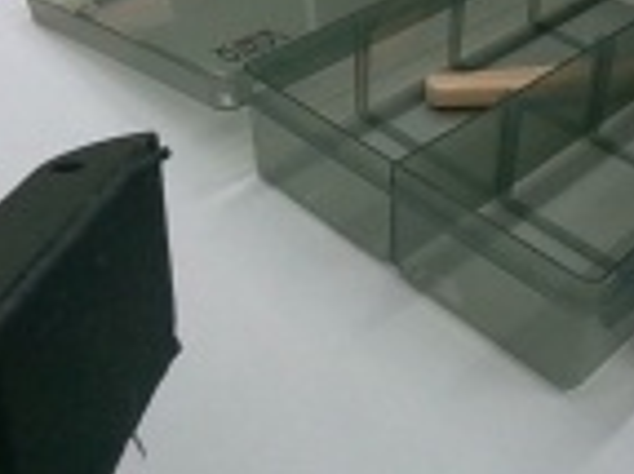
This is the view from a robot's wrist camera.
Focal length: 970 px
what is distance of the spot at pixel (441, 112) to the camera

In camera coordinates, the spot at pixel (441, 112) has a depth of 338 millimeters.

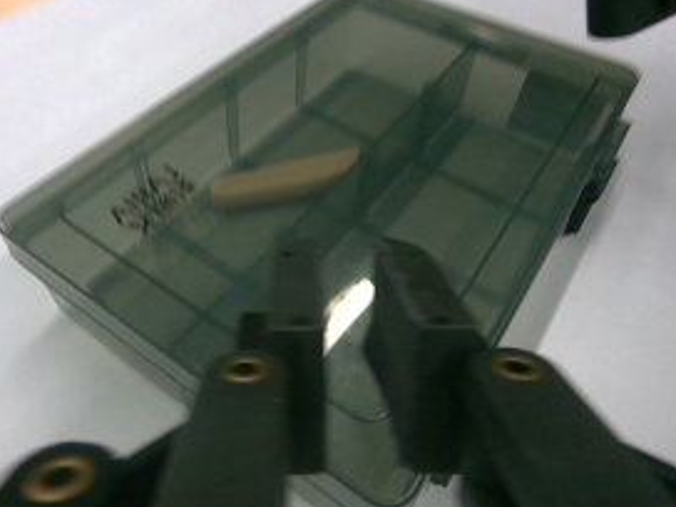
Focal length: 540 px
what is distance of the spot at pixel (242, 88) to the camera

In camera coordinates, the spot at pixel (242, 88) has a depth of 217 millimeters.

